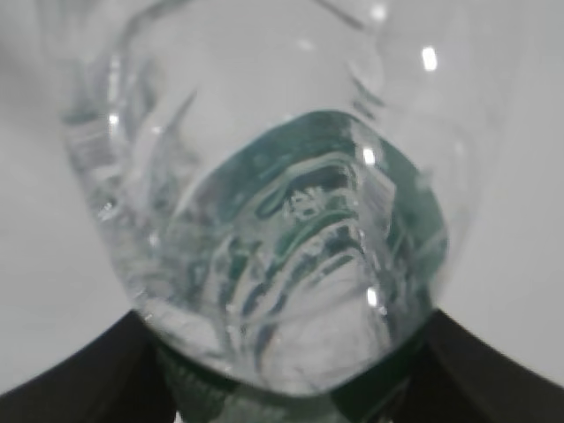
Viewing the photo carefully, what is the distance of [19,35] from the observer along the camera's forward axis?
0.19 metres

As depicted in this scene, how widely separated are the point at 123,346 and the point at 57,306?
0.17 m

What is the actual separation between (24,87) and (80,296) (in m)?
0.11

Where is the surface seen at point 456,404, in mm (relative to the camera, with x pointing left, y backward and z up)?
(-27, -69, -30)

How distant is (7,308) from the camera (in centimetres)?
20.4

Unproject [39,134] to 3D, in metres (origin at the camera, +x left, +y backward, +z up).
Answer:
(0.114, -0.205, 0.036)

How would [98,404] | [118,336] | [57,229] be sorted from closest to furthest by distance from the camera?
1. [98,404]
2. [118,336]
3. [57,229]

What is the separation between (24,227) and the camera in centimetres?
20.5

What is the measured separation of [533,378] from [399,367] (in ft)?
0.10

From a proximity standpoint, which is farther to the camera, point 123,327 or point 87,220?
point 87,220

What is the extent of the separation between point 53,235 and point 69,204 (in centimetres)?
1.7

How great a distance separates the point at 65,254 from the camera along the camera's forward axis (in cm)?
22.5

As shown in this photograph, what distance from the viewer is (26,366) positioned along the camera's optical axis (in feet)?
0.71

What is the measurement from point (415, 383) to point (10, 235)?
0.619 feet

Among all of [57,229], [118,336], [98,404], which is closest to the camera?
[98,404]

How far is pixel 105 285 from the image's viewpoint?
0.816ft

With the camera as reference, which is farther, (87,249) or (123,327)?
(87,249)

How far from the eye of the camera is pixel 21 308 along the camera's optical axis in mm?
210

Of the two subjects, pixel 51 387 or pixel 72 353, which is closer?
pixel 51 387

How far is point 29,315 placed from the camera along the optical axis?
0.21m

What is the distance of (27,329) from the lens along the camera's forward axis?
0.21m

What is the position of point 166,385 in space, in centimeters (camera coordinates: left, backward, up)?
(2.4, -9.4, -3.7)

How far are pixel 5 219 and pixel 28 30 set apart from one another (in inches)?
3.38
